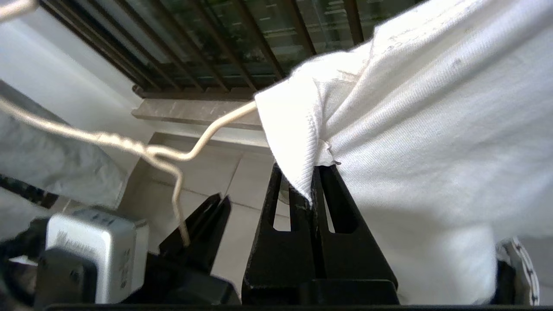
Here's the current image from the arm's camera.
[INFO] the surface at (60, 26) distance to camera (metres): 1.048
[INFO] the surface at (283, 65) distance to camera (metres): 0.830
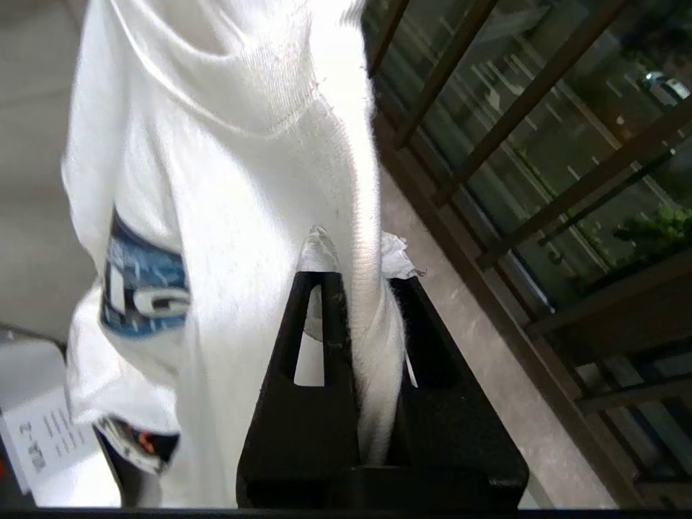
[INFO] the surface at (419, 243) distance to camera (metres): 0.841
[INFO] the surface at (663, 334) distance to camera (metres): 0.614
